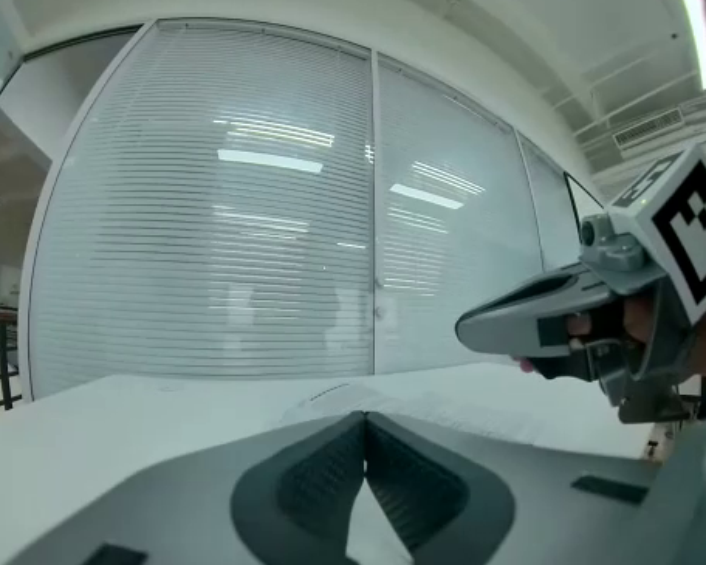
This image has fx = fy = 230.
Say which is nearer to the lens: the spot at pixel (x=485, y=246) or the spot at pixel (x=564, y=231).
the spot at pixel (x=485, y=246)
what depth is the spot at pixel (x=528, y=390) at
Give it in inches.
17.6 inches
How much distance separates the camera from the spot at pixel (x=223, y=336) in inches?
21.4 inches
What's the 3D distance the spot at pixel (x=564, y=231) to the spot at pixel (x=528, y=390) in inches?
57.8 inches
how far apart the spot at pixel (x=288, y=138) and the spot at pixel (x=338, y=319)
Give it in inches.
23.6 inches
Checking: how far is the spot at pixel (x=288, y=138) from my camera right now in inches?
26.9 inches
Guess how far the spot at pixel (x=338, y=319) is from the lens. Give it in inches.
26.0 inches
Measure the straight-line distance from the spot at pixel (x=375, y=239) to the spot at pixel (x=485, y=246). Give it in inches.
21.0 inches
